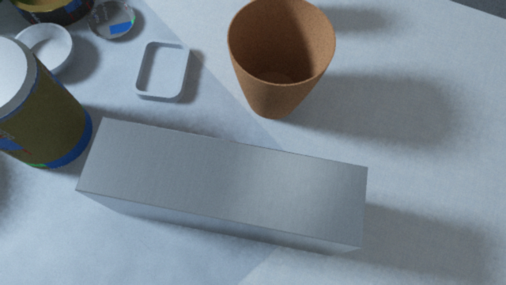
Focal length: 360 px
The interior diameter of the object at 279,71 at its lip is 8.4 centimeters.
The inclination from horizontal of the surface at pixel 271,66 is 77°.
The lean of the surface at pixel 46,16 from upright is 0°.
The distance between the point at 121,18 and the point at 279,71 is 18.9 centimeters.
